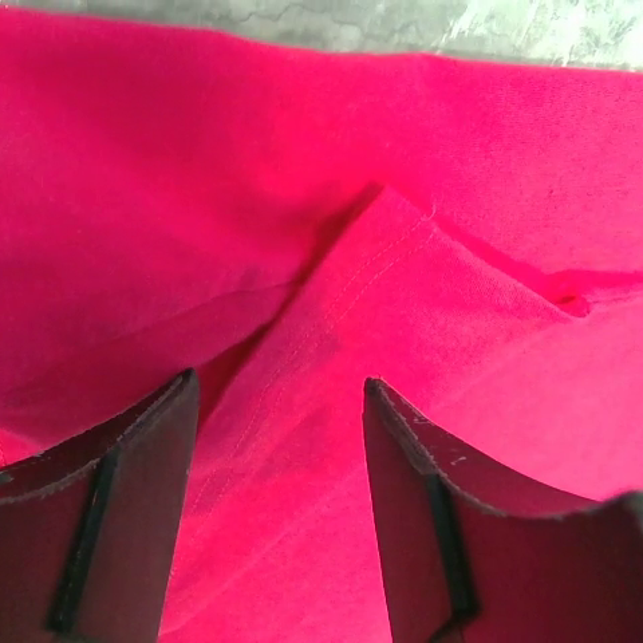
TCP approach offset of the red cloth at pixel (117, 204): 1.5 centimetres.
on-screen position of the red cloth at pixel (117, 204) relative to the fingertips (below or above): Above.
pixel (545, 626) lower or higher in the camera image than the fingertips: Lower.
